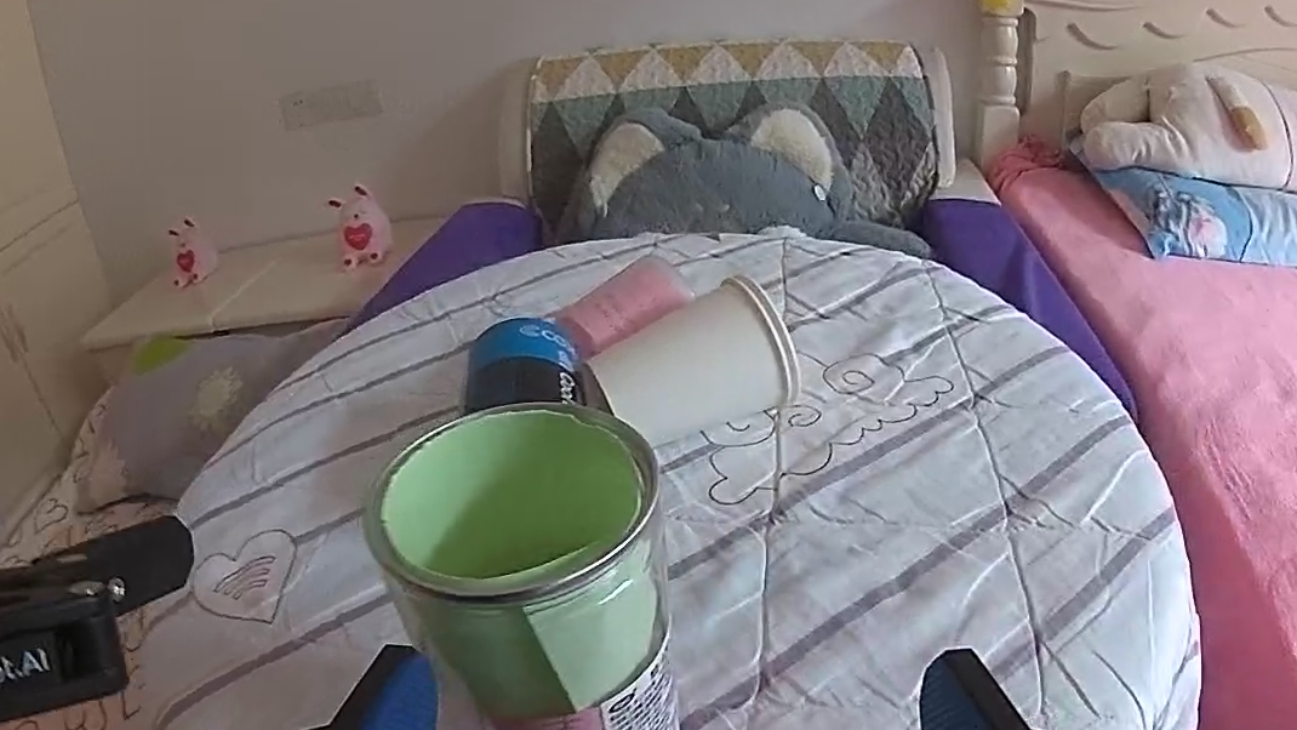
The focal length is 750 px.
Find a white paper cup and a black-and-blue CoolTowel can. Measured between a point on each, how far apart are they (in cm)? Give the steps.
White paper cup: pixel (712, 364), depth ≈ 36.2 cm
Black-and-blue CoolTowel can: pixel (523, 359), depth ≈ 35.2 cm
Gap in the image plane ≈ 9.1 cm
Depth gap = 36.2 − 35.2 = 1.0 cm
Total distance = √(gap in the image plane² + depth gap²) = √(9.1² + 1.0²) = 9.2 cm
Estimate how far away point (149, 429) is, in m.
1.086
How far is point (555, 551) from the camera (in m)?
0.192
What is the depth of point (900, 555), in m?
0.307
